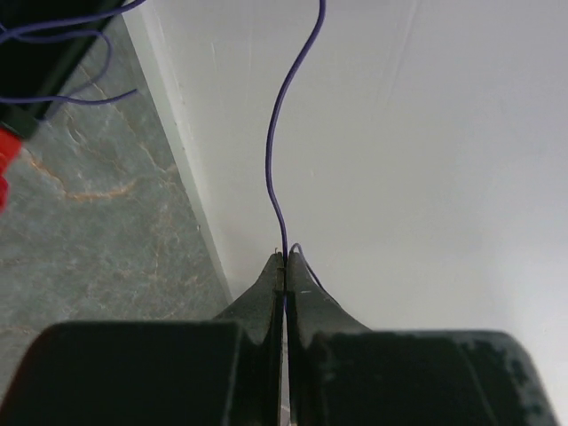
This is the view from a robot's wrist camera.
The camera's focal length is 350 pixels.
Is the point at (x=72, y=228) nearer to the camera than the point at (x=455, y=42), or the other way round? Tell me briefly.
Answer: Looks like the point at (x=455, y=42).
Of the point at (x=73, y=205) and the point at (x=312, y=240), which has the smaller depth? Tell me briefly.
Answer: Should be the point at (x=73, y=205).
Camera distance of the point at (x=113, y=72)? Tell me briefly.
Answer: Estimated at 266 millimetres.
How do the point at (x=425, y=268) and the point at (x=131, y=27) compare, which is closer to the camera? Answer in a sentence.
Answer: That's the point at (x=131, y=27).
